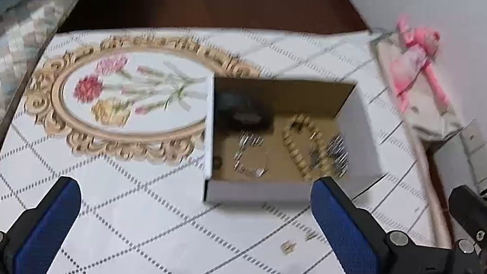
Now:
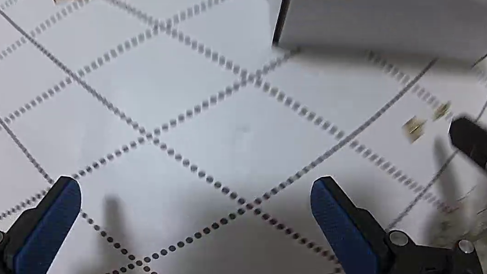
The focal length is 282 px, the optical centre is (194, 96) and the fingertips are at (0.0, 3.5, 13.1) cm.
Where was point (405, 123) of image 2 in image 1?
[282, 244]
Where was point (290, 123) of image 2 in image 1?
[209, 244]
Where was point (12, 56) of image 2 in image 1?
[45, 185]
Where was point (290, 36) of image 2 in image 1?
[212, 199]
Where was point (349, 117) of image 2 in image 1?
[244, 242]
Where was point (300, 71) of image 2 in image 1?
[218, 217]
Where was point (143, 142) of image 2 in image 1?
[131, 250]
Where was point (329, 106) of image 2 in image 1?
[233, 235]
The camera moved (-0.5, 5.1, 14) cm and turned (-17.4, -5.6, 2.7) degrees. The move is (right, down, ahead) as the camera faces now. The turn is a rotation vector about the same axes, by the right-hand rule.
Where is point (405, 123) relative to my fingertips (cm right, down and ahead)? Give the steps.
Same point in image 1: (282, 244)
Lens distortion: too large to triangulate
Estimated depth ~ 13.3 cm
Right of the camera ~ 12.6 cm
Down from the camera ~ 1.6 cm
From the fingertips = (right, down, depth) - fingertips = (12.6, 1.6, 13.3) - (0.0, 3.5, 13.1) = (12.6, -1.9, 0.2) cm
If I closed now, would that point be between the fingertips? no
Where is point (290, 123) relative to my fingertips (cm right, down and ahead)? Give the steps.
Same point in image 1: (209, 244)
Lens distortion: large, but it mostly cancels out here
Corrected for the turn = (209, 244) rotated by (17.4, 5.6, -2.7) degrees = (239, 147)
Shift in x = 239 - 290 = -51 px
Pixels from centre = 239 - 194 = 45 px
Depth = (focal length * move right - pixels from centre * move ahead) / shift = (282 * (-0.5) - 45 * 14) / (-51) = (-141 - 630) / (-51) = -771 / (-51) = 15.1 cm
Right of the camera ~ 5.4 cm
Down from the camera ~ 1.5 cm
From the fingertips = (right, down, depth) - fingertips = (5.4, 1.5, 15.1) - (0.0, 3.5, 13.1) = (5.4, -2.0, 2.0) cm
If I closed now, would that point be between the fingertips? no
